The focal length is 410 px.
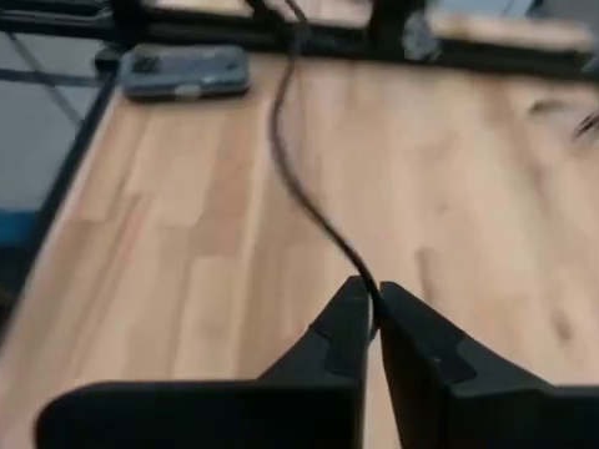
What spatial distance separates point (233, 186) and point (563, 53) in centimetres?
58.8

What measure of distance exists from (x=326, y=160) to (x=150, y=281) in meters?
0.236

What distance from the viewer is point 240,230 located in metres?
0.422

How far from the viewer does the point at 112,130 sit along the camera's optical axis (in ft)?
1.622

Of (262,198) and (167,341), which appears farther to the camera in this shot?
(262,198)

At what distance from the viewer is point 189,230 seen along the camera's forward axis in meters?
0.419

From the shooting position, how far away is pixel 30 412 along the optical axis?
31.8cm

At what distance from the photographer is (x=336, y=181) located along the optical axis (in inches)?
18.36

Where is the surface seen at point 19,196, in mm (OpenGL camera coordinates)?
(-882, 89, -1355)

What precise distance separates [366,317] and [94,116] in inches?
20.49

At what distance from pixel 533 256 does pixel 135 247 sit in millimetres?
414

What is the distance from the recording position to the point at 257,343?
354mm

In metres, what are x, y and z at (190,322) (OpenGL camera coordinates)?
(-0.095, -0.086, -0.364)

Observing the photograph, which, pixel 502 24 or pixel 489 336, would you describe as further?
pixel 502 24

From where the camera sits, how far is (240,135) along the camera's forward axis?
501 mm

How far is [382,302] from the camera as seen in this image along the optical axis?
0.094m

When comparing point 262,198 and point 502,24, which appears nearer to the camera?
point 262,198

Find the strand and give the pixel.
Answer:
[307, 203]
